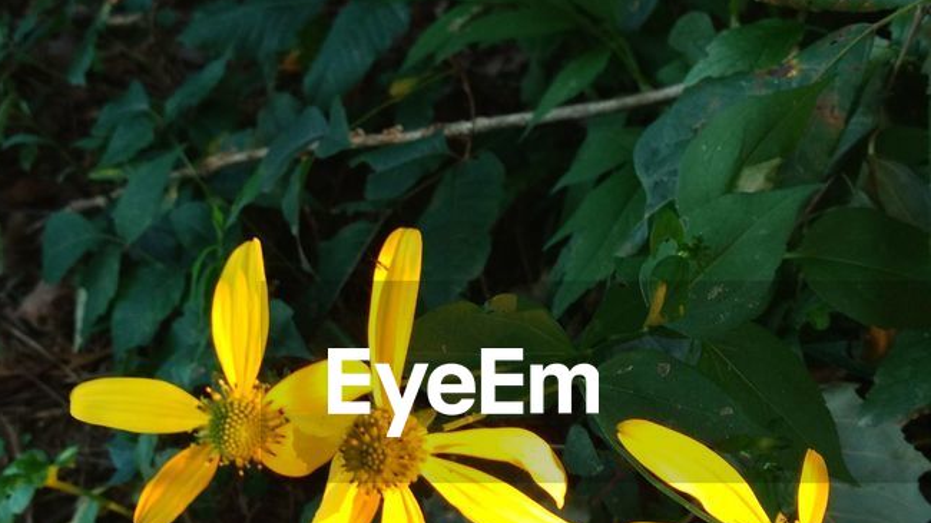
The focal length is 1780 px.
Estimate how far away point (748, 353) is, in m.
0.222
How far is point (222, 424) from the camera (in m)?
0.252
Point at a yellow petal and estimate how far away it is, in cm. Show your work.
Location: (394, 303)
Edges: (381, 406), (404, 229)
Size in the image = √((404 − 381)² + (406 − 229)²) = 178 px
Physical size ≈ 2.2 cm
Depth = focal length × physical size / size in the image = 1780 × 2.2 / 178 = 22.0 cm
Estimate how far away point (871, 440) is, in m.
0.282
